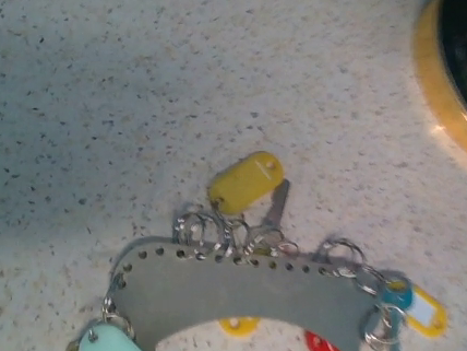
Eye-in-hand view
The yellow label tag at pixel column 256, row 175 is approximately two centimetres in width.
Measured from the camera, the yellow label tag at pixel column 256, row 175 is twenty-four centimetres away.
The estimated depth of the silver blade at pixel column 274, row 217 from the camera is twenty-four centimetres.
